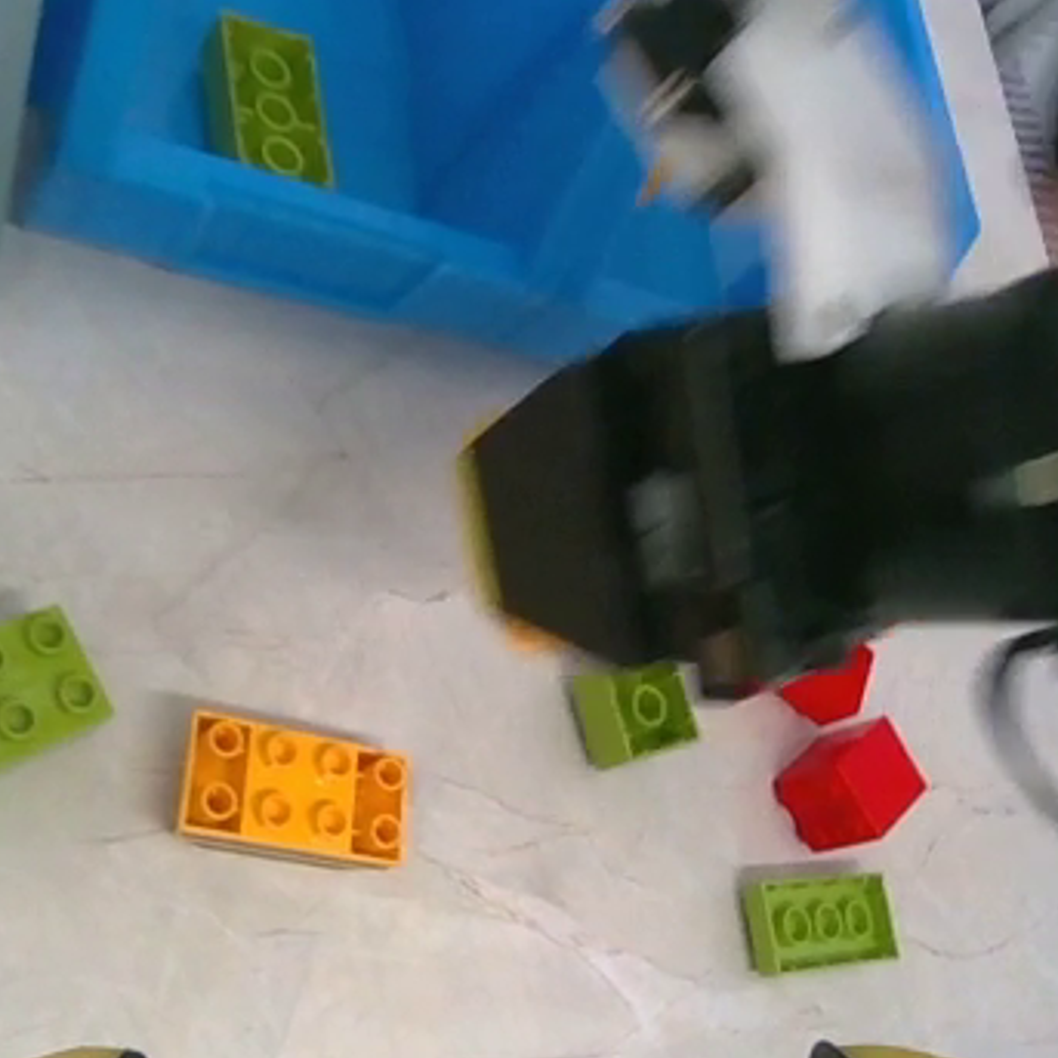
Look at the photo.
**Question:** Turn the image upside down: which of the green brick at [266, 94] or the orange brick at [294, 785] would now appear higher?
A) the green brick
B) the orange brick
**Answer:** B) the orange brick

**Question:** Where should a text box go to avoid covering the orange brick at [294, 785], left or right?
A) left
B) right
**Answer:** B) right

